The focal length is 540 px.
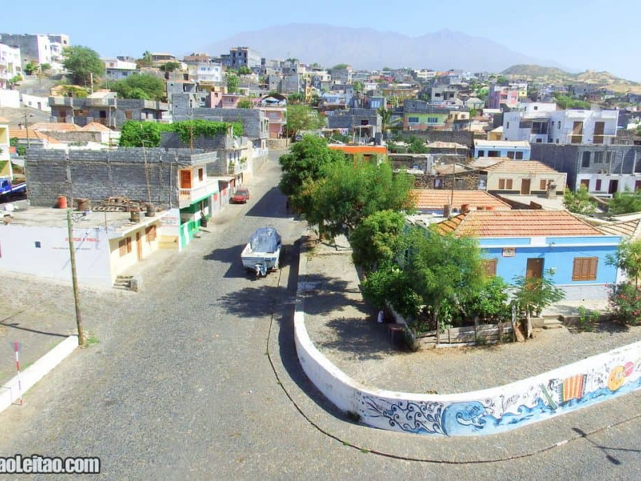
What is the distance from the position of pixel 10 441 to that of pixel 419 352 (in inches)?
406

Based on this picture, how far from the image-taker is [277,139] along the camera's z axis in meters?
72.1

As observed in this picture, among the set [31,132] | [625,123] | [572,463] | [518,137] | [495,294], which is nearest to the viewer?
[572,463]

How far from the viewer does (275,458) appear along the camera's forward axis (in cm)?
1140

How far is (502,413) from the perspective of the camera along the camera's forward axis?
12066mm

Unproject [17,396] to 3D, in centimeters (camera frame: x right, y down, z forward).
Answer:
(-752, 387, 1361)

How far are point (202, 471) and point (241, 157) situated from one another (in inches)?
1375

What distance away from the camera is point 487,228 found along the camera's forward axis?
19110mm

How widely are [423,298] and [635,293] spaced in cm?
755

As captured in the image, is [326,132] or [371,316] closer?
[371,316]

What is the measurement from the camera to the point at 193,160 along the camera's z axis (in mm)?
27816

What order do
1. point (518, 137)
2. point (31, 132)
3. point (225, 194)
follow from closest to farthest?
point (225, 194) < point (31, 132) < point (518, 137)

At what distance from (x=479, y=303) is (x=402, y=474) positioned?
6.88 metres

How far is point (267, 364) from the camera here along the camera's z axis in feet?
51.3

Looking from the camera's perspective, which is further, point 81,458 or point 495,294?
point 495,294

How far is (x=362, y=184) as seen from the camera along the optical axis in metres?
19.4

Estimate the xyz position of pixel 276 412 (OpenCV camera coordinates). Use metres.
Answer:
(-1.06, 4.16, 13.15)

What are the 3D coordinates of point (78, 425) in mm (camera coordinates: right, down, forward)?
(-5607, 4272, 12663)

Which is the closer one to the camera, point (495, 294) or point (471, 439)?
point (471, 439)

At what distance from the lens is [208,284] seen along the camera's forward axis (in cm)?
2264

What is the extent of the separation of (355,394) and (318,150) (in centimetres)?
1771

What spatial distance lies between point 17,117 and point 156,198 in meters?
43.6

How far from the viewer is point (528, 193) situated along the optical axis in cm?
3838
